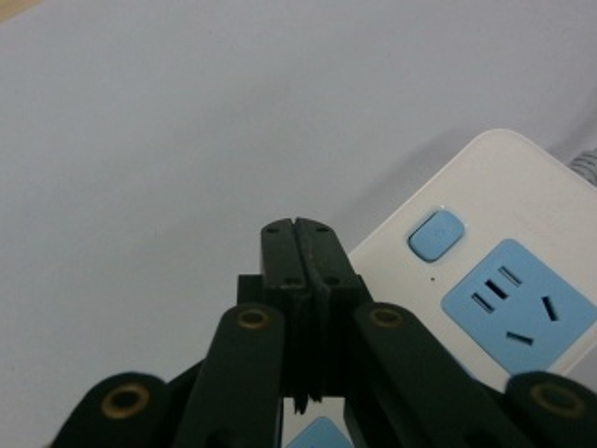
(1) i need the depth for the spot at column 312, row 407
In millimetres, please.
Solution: 121 mm
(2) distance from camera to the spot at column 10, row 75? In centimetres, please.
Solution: 22.2 cm
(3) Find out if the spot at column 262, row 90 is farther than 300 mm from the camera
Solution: no
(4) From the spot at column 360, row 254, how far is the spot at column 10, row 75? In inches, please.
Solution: 9.0 in
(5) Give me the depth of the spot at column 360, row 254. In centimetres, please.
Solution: 14.4 cm
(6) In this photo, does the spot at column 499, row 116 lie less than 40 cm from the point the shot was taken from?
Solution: yes
